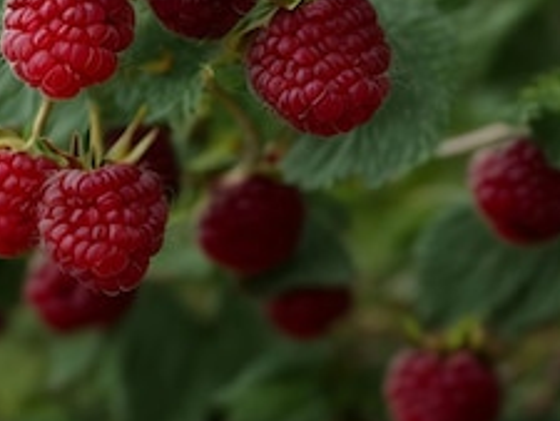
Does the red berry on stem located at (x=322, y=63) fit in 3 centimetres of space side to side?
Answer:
yes
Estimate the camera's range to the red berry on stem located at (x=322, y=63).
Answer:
29.3 centimetres
